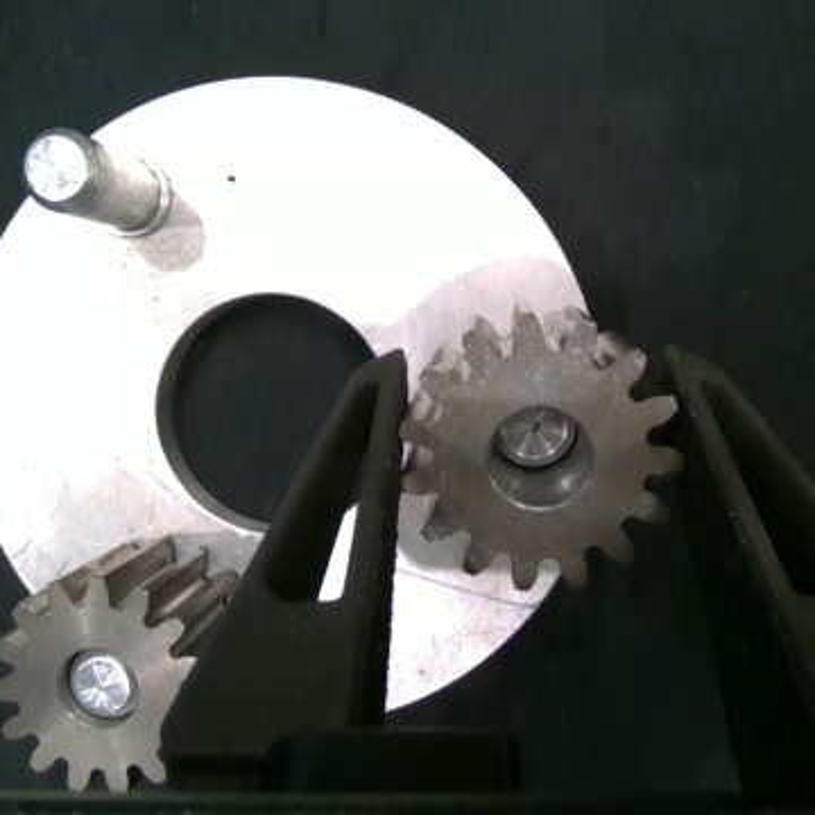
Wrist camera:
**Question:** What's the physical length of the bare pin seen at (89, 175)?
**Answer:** I'd put the bare pin seen at (89, 175) at 2.9 centimetres.

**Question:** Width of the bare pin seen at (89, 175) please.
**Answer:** Maybe 1.3 centimetres.

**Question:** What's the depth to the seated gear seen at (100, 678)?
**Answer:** It's roughly 13.7 centimetres from the lens.

